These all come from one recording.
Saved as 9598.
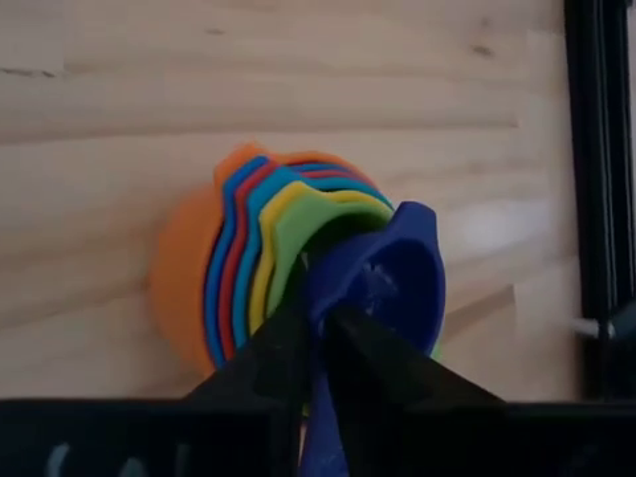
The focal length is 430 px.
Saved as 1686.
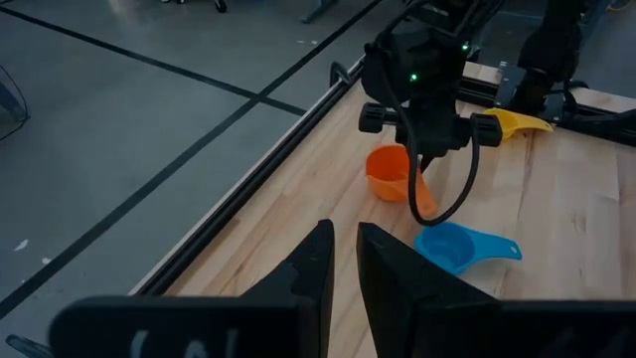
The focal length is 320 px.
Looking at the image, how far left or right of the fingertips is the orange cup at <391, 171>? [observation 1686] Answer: 4.1 inches to the right to line up with the orange cup at <391, 171>.
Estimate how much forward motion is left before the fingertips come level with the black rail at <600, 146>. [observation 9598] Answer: 10.8 inches ahead.
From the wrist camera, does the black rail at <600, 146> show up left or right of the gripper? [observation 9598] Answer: My answer: right.
